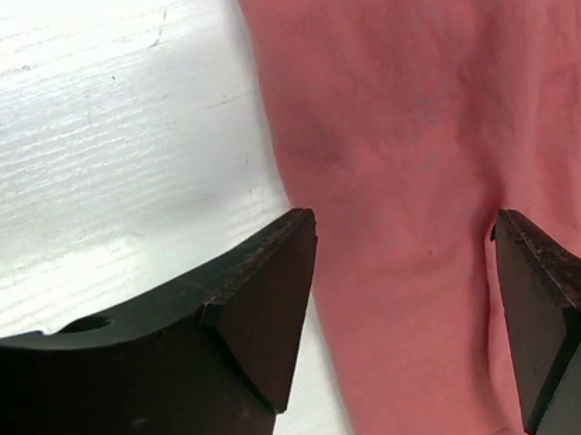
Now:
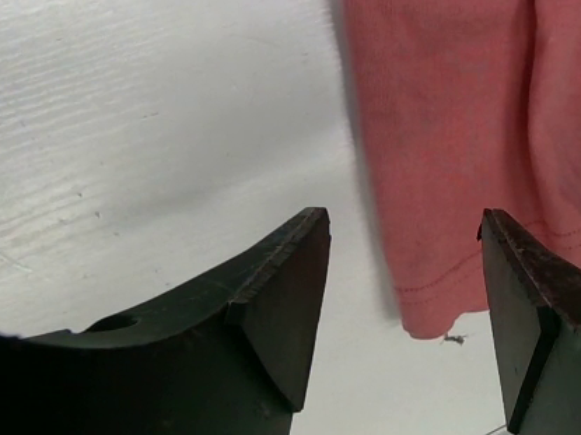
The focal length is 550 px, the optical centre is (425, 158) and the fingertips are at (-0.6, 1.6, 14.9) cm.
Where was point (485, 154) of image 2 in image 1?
[454, 389]
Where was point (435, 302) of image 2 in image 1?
out of view
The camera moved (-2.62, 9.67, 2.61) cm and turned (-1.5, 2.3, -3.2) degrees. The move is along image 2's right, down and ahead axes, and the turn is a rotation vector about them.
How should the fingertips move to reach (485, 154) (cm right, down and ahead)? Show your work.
In image 1: (454, 389)
Lens distortion: small
Corrected for the turn = (454, 389) rotated by (1.5, -2.3, 3.2) degrees = (419, 373)
Shift in y = 373 - 154 = 219 px
Pixels from centre = 373 - 158 = 215 px
Depth = (focal length × move down - pixels from centre × move ahead) / shift = (550 × 9.67 - 215 × 2.61) / 219 = (5318.5 - 561.15) / 219 = 4757.35 / 219 = 21.7 cm
Right of the camera = (x - centre x) × depth / focal length = (485 - 425) × 21.7 / 550 = 2.4 cm
Down from the camera = (y - centre y) × depth / focal length = (154 - 158) × 21.7 / 550 = -0.2 cm
From the fingertips = (right, down, depth) - fingertips = (2.4, -0.2, 21.7) - (-0.6, 1.6, 14.9) = (3.0, -1.8, 6.8) cm
Would closing now pinch that exact spot? no
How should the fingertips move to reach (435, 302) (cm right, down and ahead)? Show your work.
In image 1: out of view, so can't triangulate
Depth ≈ 23.0 cm
Right of the camera = (x - centre x) × depth / focal length = (435 - 425) × 23.0 / 550 = 0.4 cm
Down from the camera = (y - centre y) × depth / focal length = (302 - 158) × 23.0 / 550 = 6.0 cm
From the fingertips = (right, down, depth) - fingertips = (0.4, 6.0, 23.0) - (-0.6, 1.6, 14.9) = (1.0, 4.4, 8.1) cm
Would closing now pinch that exact spot? no
